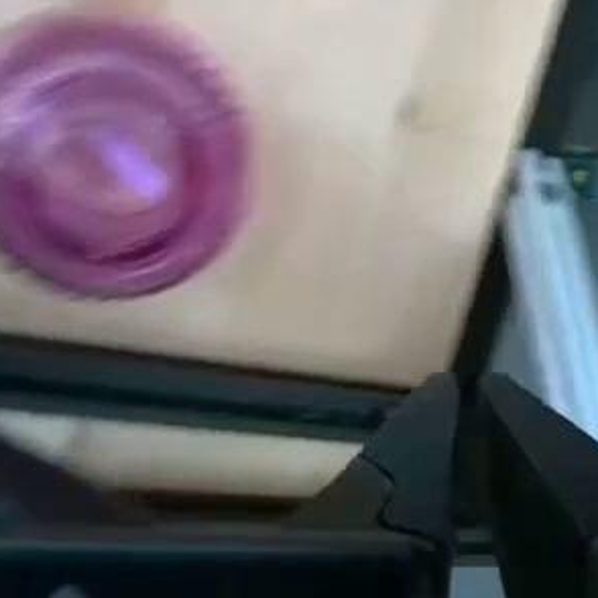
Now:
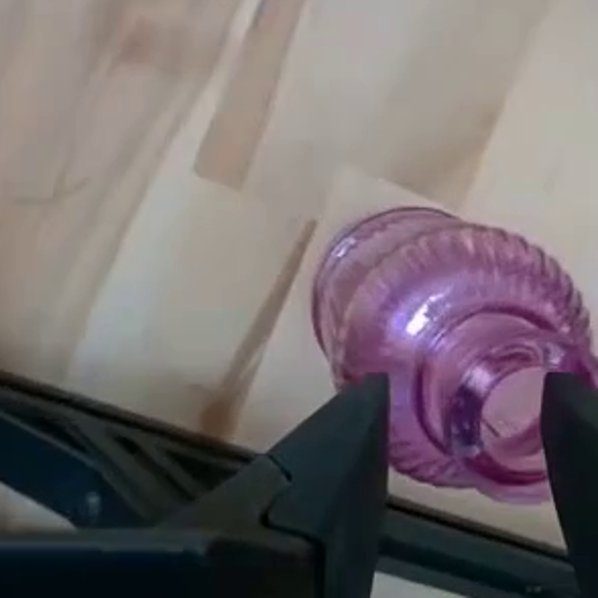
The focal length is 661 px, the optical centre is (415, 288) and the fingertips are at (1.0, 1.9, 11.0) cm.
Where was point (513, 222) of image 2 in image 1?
[225, 36]
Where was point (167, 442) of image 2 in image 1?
out of view
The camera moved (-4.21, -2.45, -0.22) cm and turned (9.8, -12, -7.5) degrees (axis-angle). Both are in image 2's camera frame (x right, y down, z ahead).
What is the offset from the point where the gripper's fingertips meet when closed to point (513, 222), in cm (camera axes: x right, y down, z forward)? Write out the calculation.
Match in image 1: (225, 36)
Lens distortion: small
Without the rotation = (225, 36) rotated by (-9.8, 12, 7.5) degrees = (398, 153)
Shift in x = 398 − 513 = -115 px
Pixels from centre = 398 − 415 = -17 px
Depth = (focal length × move right − pixels from centre × move ahead) / shift = (661 × (-4.21) − (-17) × (-0.22)) / (-115) = (-2782.81 − 3.74) / (-115) = -2786.55 / (-115) = 24.2 cm
Right of the camera = (x − centre x) × depth / focal length = (513 − 415) × 24.2 / 661 = 3.6 cm
Down from the camera = (y − centre y) × depth / focal length = (222 − 288) × 24.2 / 661 = -2.4 cm
Offset = (right, down, depth) − fingertips = (3.6, -2.4, 24.2) − (1.0, 1.9, 11.0) = (2.6, -4.3, 13.2) cm
Would the fingertips close on that exact spot? no
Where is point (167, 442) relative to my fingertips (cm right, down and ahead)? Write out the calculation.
Match in image 1: out of view, so can't triangulate
Estimated depth ≈ 21.5 cm
Right of the camera = (x − centre x) × depth / focal length = (167 − 415) × 21.5 / 661 = -8.1 cm
Down from the camera = (y − centre y) × depth / focal length = (442 − 288) × 21.5 / 661 = 5.0 cm
Offset = (right, down, depth) − fingertips = (-8.1, 5.0, 21.5) − (1.0, 1.9, 11.0) = (-9.1, 3.1, 10.5) cm
Would the fingertips close on that exact spot? no
